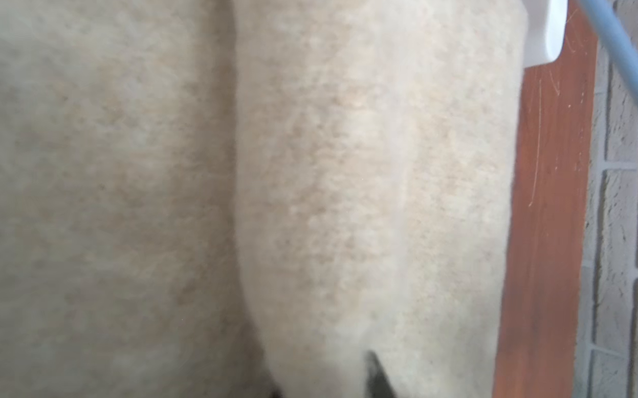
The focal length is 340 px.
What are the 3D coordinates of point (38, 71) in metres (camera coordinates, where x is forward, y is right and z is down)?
(0.064, -0.051, -0.022)

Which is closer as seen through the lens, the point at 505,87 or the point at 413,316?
the point at 413,316

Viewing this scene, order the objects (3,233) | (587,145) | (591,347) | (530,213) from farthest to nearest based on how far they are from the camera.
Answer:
(591,347)
(587,145)
(530,213)
(3,233)

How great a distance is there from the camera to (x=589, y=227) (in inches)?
20.88

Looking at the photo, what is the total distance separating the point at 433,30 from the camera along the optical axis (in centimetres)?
10.7

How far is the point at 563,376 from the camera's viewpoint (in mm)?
441

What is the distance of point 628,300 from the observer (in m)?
0.49

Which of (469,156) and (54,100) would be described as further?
(469,156)

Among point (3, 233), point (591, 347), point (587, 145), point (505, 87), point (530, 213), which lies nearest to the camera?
point (3, 233)

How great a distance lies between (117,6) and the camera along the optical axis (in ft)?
0.23

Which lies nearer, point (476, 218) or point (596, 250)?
point (476, 218)

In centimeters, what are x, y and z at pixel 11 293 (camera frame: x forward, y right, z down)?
(6.8, -5.6, 1.6)

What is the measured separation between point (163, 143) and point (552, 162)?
0.40 m

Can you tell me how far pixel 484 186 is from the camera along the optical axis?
0.13m

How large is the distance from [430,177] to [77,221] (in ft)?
0.32

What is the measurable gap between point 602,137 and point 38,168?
2.265ft

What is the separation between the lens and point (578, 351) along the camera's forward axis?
1.743 ft

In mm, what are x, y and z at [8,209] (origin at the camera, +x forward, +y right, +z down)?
(65, -56, 1)

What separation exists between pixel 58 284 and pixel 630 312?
665 mm

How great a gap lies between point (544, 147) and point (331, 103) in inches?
13.67

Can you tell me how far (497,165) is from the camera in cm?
13.0

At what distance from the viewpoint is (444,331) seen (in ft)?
0.39

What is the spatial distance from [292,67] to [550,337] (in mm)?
449
